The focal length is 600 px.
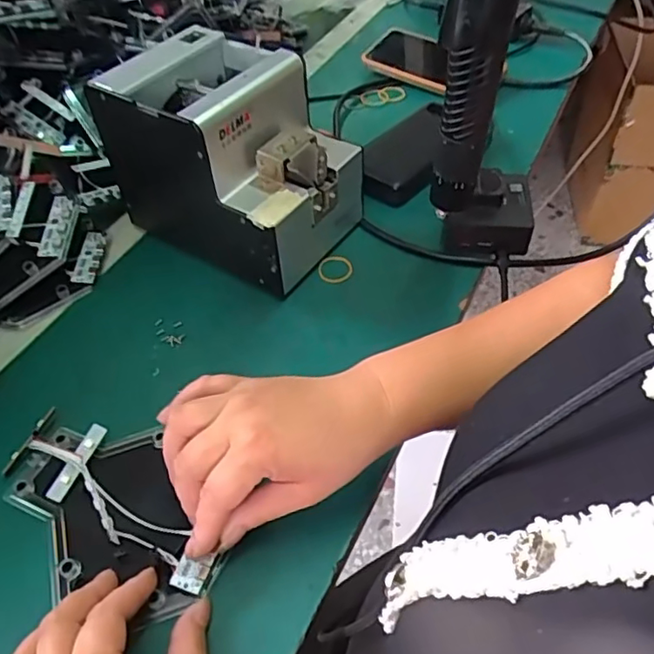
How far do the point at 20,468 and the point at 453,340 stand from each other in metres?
0.301

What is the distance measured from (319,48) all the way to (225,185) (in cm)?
45.5

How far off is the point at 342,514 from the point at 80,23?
0.610 metres

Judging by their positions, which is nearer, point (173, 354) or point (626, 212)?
point (173, 354)

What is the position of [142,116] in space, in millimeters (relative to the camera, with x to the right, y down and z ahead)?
(-141, -160, 455)

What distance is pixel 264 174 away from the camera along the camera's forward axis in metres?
0.475

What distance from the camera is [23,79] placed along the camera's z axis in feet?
2.016

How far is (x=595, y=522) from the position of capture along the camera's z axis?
18.1 cm

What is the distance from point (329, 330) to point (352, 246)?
0.102 meters

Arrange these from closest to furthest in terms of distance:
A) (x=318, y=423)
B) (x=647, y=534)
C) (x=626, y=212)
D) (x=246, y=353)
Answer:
(x=647, y=534), (x=318, y=423), (x=246, y=353), (x=626, y=212)

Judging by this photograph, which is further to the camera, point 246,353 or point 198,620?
point 246,353

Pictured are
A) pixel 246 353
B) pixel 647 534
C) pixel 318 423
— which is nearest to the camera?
pixel 647 534

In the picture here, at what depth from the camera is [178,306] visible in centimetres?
50.5

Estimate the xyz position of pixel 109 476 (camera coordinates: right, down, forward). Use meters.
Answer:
(-0.143, 0.098, 0.392)

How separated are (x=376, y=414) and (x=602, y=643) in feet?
0.610

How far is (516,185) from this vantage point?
547 millimetres

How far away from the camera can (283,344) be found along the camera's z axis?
0.470 metres

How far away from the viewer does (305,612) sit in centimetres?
34.3

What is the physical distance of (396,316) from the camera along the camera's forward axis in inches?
19.54

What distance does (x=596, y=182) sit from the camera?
60.37 inches

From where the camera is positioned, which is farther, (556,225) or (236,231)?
(556,225)

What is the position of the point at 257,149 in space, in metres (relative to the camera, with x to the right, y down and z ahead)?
(-0.057, -0.144, 0.485)

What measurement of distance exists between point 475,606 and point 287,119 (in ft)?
1.380
